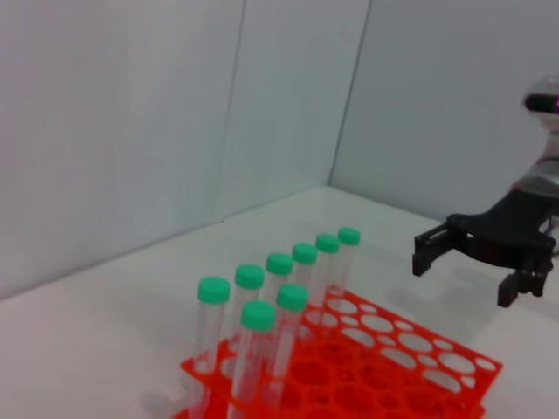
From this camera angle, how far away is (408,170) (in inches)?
38.74

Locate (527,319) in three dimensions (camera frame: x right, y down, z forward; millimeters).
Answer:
(313, 132, 661)

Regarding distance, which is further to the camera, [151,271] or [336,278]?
[151,271]

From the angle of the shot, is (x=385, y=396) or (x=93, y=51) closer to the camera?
(x=385, y=396)

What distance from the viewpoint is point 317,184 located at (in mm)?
1019

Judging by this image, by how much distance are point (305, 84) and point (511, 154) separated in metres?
0.369

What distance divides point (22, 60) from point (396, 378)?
0.394 m

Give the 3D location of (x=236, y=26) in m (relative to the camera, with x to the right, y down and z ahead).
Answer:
(-0.046, -0.228, 0.658)

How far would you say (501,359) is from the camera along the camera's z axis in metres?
0.559

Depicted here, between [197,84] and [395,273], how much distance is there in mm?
354

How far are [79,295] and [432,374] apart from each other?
13.59 inches

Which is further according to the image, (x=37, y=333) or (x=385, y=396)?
(x=37, y=333)

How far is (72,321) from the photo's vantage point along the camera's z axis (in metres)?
0.485

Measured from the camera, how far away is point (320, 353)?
0.424 m

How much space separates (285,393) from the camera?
37.3 cm

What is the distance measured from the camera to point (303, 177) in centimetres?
95.9

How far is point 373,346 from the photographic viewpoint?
449 mm
